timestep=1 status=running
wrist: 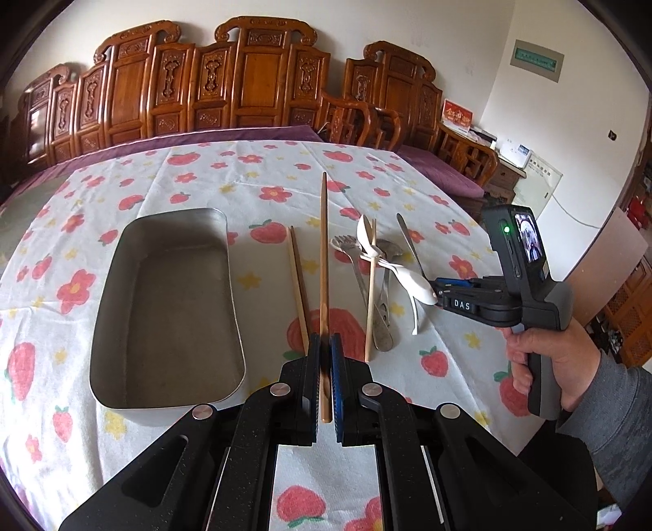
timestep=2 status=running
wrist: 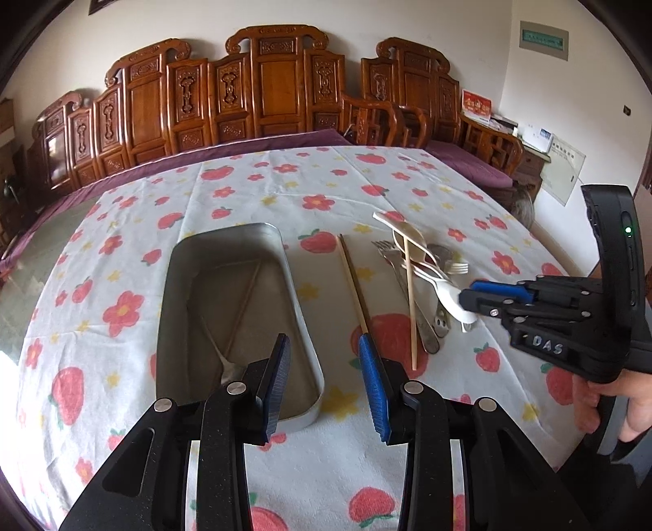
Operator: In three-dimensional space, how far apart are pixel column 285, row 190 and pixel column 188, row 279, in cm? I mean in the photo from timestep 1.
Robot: 23.6
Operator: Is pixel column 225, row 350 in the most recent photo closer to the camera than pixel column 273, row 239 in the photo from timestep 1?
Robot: Yes.
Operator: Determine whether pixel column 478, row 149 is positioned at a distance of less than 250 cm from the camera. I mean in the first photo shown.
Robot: Yes.
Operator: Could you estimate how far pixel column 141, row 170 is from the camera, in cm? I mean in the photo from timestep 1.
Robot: 39.9
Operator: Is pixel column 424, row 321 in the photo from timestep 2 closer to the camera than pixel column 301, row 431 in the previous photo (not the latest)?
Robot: No.
